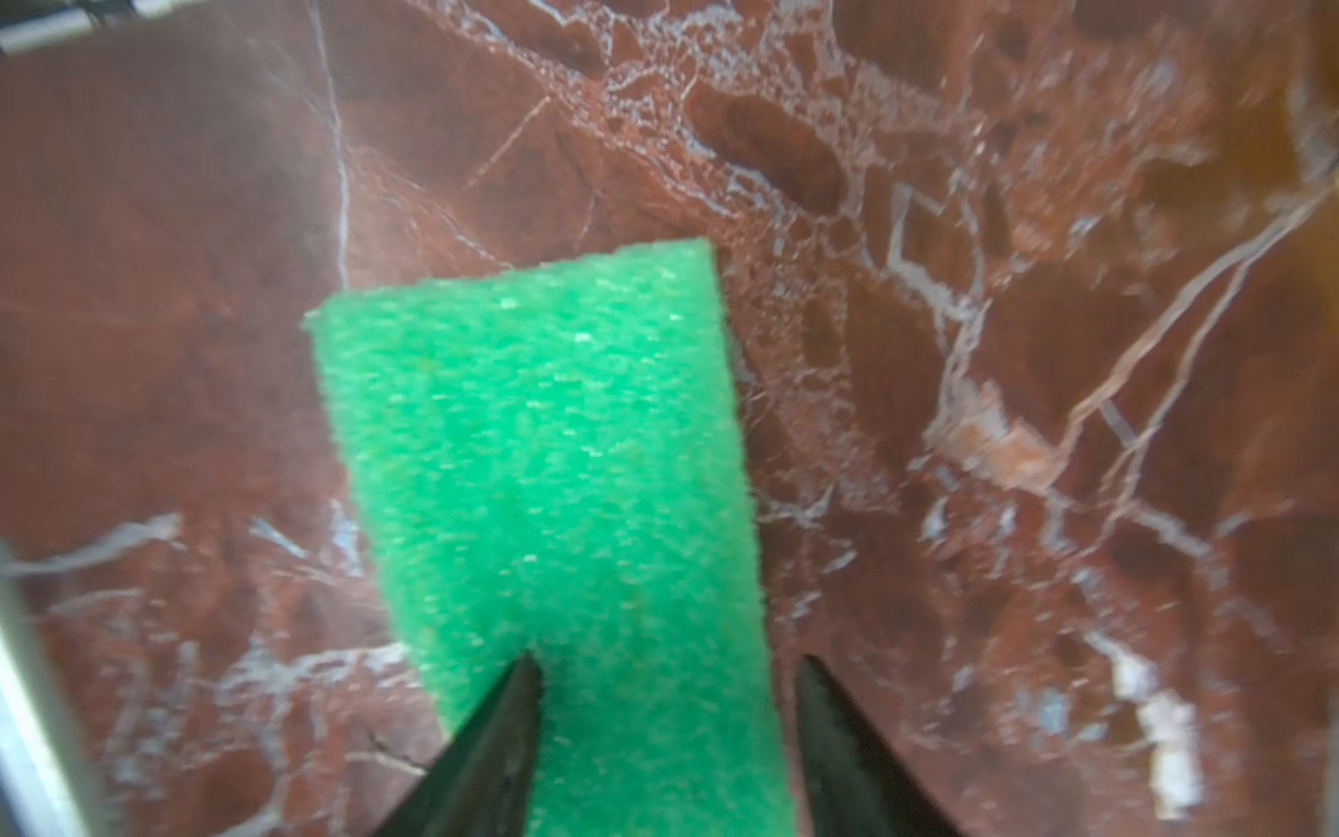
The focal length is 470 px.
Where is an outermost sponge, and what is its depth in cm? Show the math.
Pixel: (532, 396)
Endpoints: (383, 594), (754, 533)
Span in the image = sqrt((754 - 383)**2 + (594 - 533)**2) = 376 px
Real span ~ 8.2 cm
Distance from the camera = focal length * real span / span in the image = 470 * 8.2 / 376 = 10.2 cm
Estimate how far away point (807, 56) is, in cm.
10.3
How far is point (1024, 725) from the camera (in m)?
0.117
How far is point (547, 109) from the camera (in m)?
0.099
